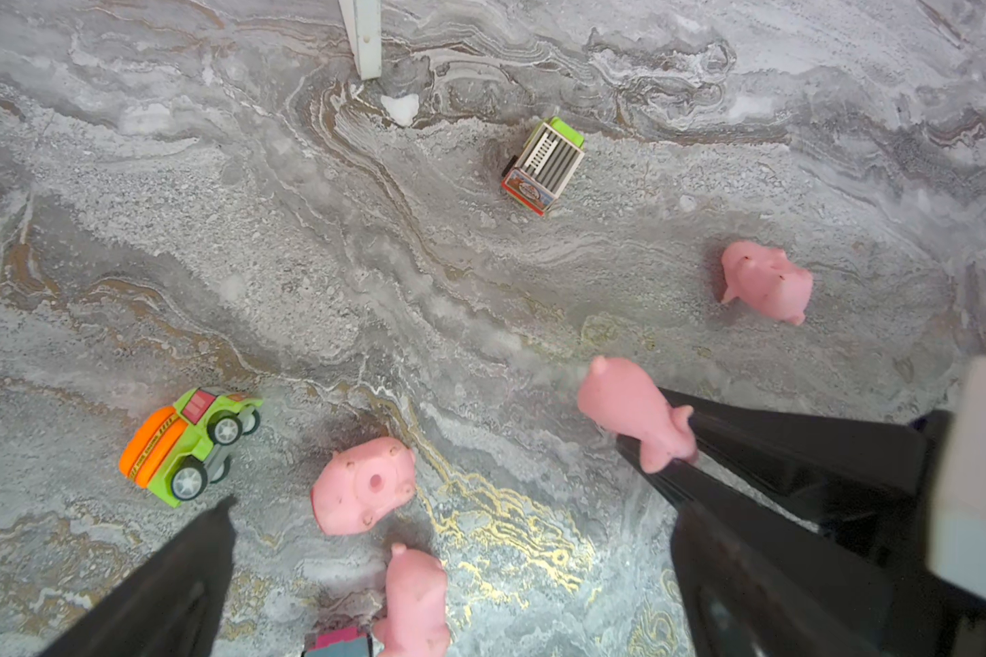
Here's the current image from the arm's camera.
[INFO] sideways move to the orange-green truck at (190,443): Left: 108mm.
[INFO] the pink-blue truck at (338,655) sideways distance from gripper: Left: 46mm.
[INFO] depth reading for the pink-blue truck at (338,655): 183mm.
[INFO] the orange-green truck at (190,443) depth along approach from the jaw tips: 75mm.
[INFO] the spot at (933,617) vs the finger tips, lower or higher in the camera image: Lower.
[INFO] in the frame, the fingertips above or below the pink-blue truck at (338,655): Above.
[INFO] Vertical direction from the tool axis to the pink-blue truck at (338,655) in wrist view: Down.
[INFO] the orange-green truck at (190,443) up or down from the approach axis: Down.
